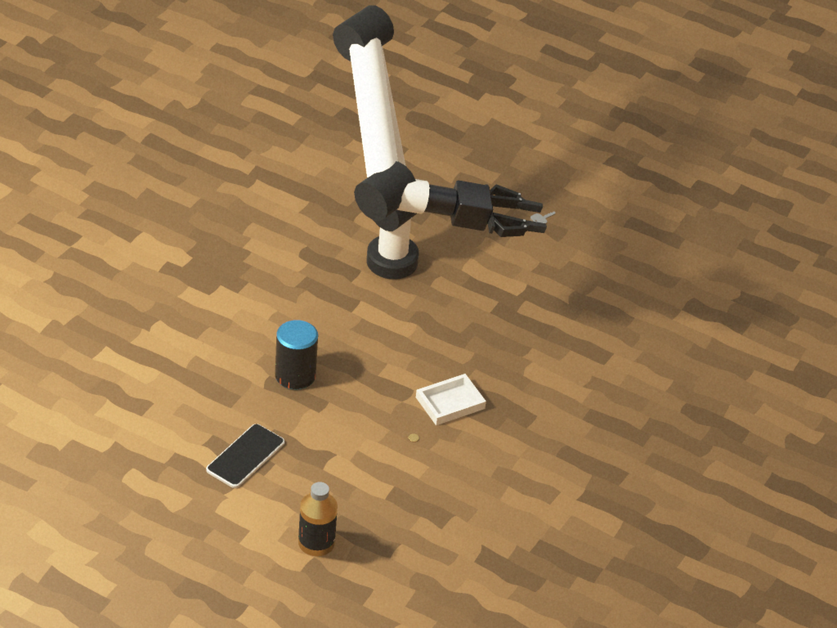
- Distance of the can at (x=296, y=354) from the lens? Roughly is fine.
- about 4.2 m
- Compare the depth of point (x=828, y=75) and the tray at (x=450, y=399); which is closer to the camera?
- the tray at (x=450, y=399)
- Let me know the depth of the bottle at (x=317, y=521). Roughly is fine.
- about 3.9 m
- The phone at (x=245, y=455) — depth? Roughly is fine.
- about 4.1 m
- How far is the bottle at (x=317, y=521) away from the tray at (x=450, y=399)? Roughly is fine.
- about 0.5 m
